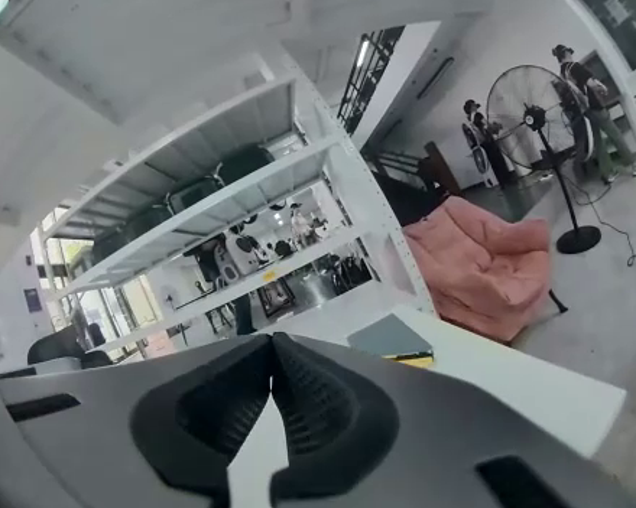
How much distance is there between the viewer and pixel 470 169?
14.054ft

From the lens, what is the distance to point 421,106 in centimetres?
433.2

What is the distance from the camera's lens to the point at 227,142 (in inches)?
49.27

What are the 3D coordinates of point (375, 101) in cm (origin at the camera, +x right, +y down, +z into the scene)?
(142.8, -335.5, 429.6)

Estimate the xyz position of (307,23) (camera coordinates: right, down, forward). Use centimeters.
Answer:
(2.0, -212.6, 141.3)

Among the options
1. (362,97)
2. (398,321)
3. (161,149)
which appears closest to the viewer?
(398,321)

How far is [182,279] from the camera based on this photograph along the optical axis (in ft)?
20.02

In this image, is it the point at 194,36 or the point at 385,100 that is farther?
the point at 385,100

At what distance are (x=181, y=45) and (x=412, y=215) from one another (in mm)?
4875

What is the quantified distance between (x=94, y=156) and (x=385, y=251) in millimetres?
2811

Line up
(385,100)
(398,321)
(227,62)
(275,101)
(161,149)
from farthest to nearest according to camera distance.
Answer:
1. (385,100)
2. (227,62)
3. (275,101)
4. (161,149)
5. (398,321)

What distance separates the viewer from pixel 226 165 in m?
1.04

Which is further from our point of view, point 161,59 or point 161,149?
point 161,59

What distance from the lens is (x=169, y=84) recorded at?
133.4cm

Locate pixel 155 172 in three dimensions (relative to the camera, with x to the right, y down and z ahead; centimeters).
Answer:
(-101.1, -50.4, 107.2)

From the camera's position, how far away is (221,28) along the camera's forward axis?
3.847 ft

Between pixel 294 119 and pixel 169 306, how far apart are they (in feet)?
22.51

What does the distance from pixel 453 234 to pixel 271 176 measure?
1.33 metres

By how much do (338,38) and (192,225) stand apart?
2.31m

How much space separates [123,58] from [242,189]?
1668 mm

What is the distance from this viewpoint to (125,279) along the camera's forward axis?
4.656ft

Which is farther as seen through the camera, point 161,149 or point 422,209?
point 422,209

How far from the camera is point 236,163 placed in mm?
1050
